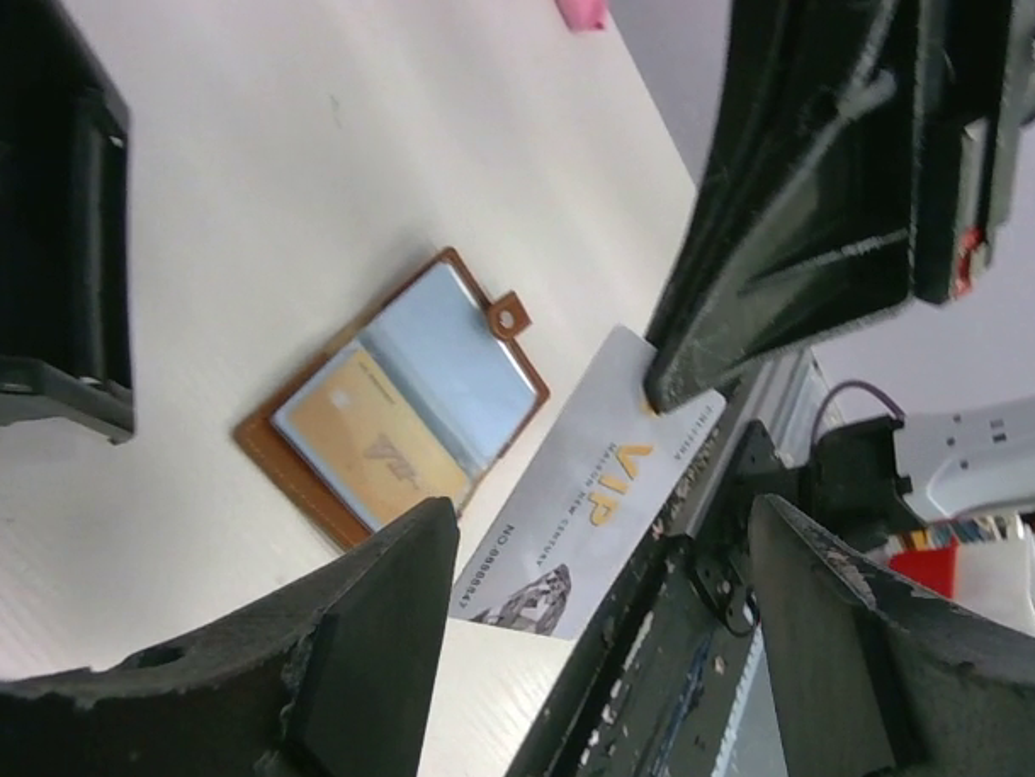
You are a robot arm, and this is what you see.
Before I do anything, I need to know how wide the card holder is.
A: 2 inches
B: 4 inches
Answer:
B
